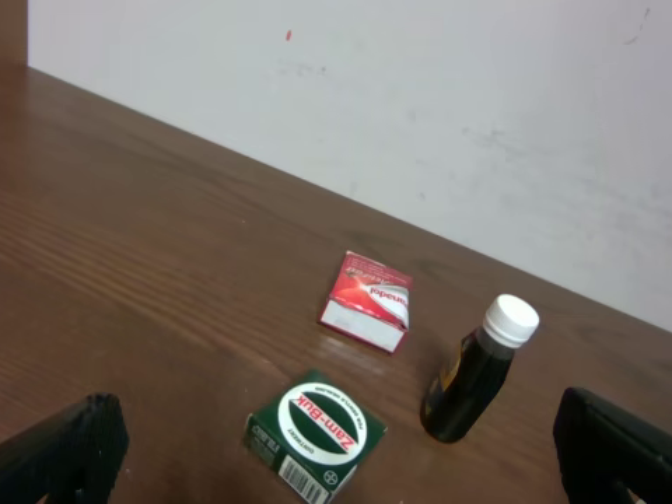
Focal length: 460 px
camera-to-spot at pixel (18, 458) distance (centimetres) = 7
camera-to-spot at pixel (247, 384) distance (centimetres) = 31
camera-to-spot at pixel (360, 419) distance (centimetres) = 28
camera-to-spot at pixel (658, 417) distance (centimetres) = 44
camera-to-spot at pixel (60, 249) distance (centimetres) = 35
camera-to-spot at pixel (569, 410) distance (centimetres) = 9
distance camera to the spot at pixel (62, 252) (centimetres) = 35
